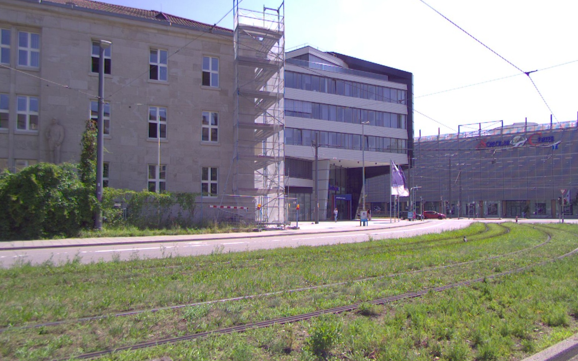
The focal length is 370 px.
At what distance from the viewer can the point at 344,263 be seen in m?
8.92

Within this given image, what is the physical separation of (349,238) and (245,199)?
9084 mm

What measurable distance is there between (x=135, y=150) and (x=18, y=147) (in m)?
6.08

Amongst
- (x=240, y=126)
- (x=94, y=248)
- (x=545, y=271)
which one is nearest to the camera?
(x=545, y=271)

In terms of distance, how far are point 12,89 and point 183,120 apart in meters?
9.23

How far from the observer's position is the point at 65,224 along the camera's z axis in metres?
16.4

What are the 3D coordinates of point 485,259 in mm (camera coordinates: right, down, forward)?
(5324, 2060, 10186)

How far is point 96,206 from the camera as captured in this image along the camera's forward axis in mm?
17039

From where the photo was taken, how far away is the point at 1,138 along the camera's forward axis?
20.2 metres

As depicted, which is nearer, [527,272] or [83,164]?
[527,272]

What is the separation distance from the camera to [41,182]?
15.9 m

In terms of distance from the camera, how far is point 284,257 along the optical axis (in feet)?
32.9

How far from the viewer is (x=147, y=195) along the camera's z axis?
2244 centimetres

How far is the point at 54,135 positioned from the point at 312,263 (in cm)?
1833

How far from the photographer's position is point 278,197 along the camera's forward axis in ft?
78.6

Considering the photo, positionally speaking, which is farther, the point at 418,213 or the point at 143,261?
the point at 418,213

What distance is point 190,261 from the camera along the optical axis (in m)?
9.71

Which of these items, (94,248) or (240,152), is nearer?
(94,248)

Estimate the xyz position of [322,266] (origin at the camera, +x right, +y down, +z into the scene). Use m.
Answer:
(0.76, 1.92, 8.59)

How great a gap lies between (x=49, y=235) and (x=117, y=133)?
8.18 m

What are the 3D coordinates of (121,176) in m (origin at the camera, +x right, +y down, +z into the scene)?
(-10.00, -0.22, 22.06)

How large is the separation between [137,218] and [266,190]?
8.25 meters

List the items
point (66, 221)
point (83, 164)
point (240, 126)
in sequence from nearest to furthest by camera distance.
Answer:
point (66, 221), point (83, 164), point (240, 126)
